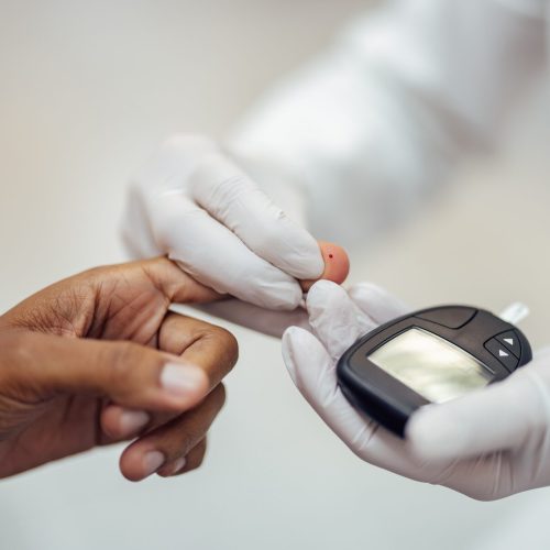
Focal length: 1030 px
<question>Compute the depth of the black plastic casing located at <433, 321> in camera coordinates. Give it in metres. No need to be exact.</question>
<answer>0.41 metres</answer>
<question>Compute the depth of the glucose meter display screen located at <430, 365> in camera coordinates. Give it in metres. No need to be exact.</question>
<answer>0.39 metres</answer>
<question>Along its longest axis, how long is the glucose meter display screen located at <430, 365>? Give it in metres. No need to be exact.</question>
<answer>0.04 metres</answer>
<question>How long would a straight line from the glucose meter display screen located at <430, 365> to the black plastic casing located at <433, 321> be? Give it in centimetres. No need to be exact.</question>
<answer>3 centimetres</answer>
